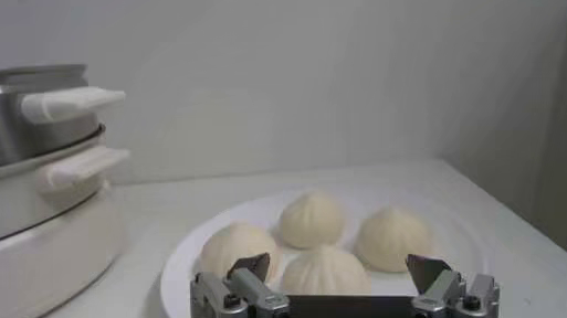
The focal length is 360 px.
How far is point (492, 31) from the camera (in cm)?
68.8
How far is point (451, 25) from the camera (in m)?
0.67
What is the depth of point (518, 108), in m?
0.75
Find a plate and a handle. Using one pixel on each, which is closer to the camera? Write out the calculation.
Plate: at (459, 248), depth: about 38.0 cm
Handle: at (59, 106), depth: about 30.1 cm
Depths: 30.1 < 38.0
Closer to the camera: handle
